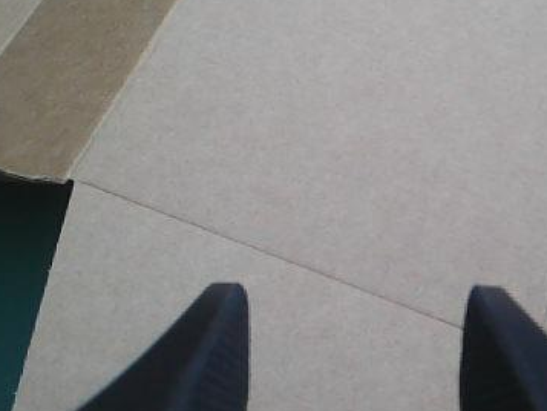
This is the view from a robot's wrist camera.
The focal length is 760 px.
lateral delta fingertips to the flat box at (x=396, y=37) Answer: right by 22 mm
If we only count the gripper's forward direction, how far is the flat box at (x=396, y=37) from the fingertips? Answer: about 252 mm
